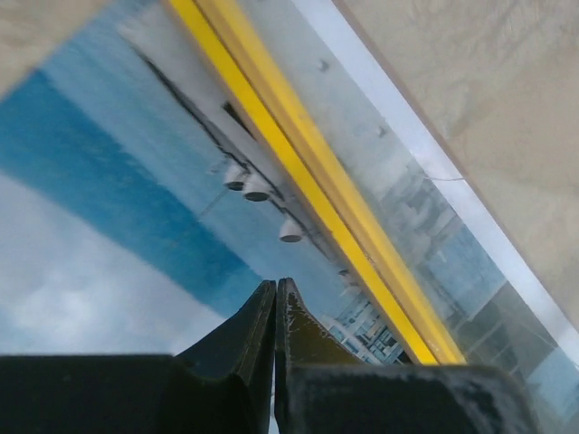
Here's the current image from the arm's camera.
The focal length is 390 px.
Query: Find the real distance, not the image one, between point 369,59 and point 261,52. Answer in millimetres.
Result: 51 millimetres
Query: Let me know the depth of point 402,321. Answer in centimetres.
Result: 19.8 centimetres
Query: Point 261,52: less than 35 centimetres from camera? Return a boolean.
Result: true
